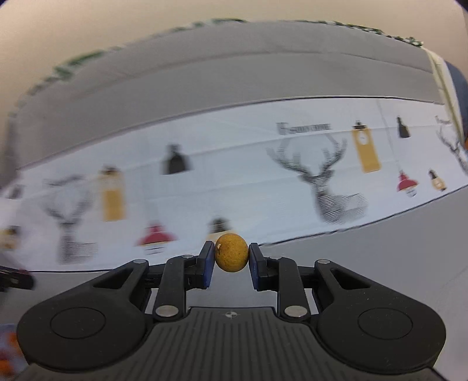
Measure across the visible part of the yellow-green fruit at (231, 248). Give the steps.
Actual size ≈ 2.4 cm
Endpoints: (231, 233), (231, 272)
Size in pixels = 272 - 233 = 39 px
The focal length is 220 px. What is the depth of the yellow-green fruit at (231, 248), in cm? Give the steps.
Distance = focal length * actual size / size in pixels = 220 * 2.4 / 39 = 13.5 cm
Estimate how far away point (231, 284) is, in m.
0.315
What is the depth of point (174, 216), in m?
0.444
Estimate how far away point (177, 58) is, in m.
0.425
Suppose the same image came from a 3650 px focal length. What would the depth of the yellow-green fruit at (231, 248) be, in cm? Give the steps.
Distance = focal length * actual size / size in pixels = 3650 * 2.4 / 39 = 224.6 cm
